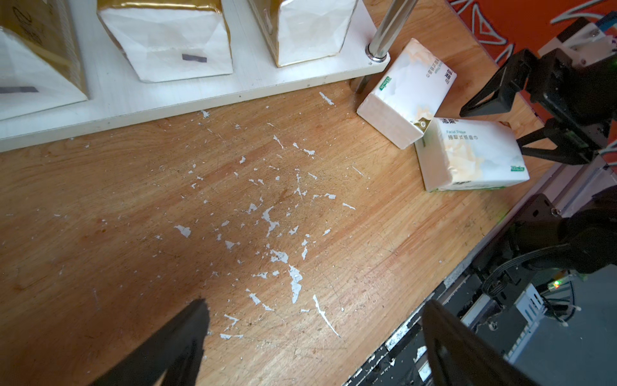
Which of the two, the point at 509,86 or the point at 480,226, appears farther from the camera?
the point at 480,226

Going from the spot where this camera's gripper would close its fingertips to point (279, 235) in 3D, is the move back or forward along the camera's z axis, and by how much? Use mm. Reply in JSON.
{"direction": "forward", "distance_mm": 169}

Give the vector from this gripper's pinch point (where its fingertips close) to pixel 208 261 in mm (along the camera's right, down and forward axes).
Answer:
(-115, 27, 145)

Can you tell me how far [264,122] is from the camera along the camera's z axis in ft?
0.985

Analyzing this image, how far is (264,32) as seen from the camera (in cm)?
24.0

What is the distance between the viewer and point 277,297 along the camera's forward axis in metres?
0.246

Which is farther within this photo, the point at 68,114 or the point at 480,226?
the point at 480,226

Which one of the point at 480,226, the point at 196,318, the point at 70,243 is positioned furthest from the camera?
the point at 480,226

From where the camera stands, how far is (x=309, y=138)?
309mm

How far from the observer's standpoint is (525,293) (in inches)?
12.47

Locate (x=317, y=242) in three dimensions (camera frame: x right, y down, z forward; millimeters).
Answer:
(7, 65, 273)

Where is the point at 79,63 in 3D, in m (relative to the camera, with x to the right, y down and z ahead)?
(-0.205, -0.102, 0.190)

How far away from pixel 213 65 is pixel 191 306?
20.4 cm

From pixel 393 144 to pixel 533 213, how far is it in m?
0.266

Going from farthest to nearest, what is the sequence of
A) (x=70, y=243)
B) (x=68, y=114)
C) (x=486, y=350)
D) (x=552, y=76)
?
(x=552, y=76) > (x=70, y=243) > (x=68, y=114) > (x=486, y=350)

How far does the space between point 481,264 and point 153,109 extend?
447mm

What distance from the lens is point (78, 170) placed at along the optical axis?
0.776 feet

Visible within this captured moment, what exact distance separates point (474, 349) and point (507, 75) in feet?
1.135

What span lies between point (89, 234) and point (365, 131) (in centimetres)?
35.7

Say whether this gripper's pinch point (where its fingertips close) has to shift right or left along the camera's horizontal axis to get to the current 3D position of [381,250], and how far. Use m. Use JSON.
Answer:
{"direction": "right", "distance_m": 0.093}

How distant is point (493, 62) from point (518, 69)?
0.243m

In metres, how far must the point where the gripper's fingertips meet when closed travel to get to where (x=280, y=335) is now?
0.178

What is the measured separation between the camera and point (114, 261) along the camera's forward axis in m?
0.222

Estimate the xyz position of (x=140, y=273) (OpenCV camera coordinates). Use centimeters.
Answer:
(-17.8, 8.4, 22.4)

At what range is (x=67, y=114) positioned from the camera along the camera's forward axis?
0.188 m

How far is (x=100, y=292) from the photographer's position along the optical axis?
0.213 meters

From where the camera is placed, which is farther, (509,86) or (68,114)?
(509,86)
